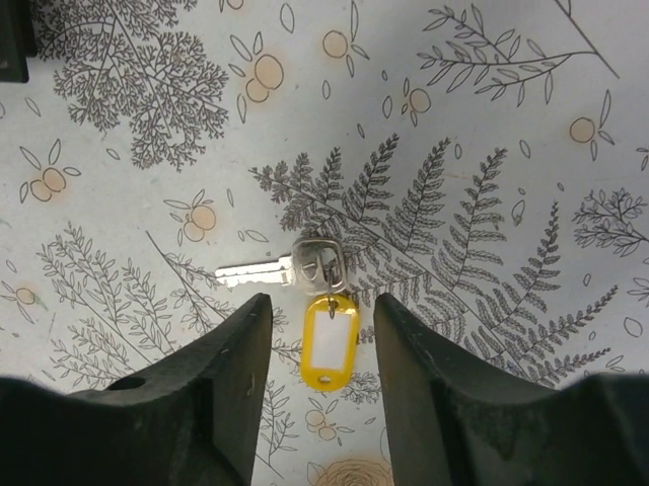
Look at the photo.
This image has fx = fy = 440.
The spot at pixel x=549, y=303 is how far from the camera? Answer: 0.172 m.
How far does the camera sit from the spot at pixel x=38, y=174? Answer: 0.171 m.
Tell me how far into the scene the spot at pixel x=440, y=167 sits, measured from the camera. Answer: 0.157 m.
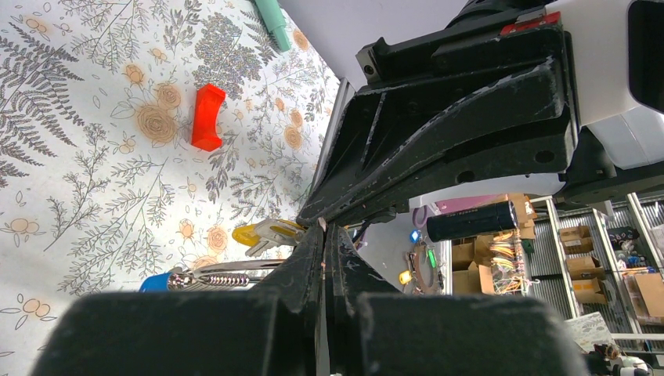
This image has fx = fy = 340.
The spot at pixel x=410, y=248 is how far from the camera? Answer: 0.780 m.
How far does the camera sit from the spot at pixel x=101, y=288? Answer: 0.284 m.
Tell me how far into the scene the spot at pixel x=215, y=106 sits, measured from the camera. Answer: 0.411 m.
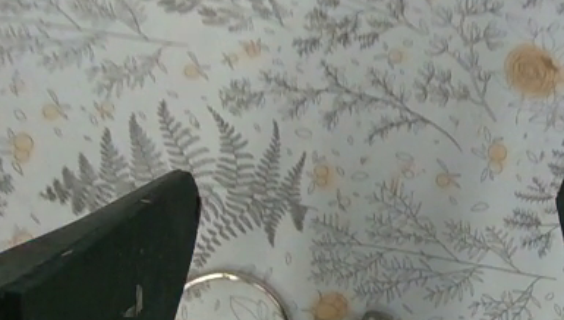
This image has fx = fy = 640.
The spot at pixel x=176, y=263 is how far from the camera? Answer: 0.142 m.
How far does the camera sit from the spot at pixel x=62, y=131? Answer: 0.414 m.
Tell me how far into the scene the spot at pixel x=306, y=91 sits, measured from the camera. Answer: 0.418 m.
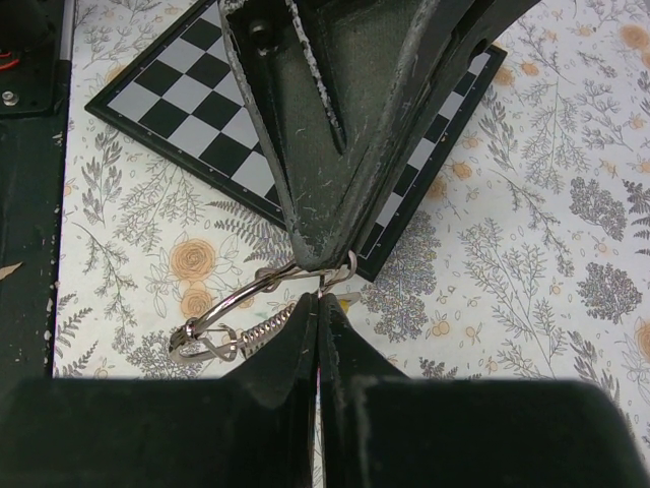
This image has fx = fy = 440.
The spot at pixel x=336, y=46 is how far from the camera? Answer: 0.128 m.
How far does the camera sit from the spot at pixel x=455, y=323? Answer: 0.388 m.
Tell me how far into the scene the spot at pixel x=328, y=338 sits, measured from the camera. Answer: 0.101 m.
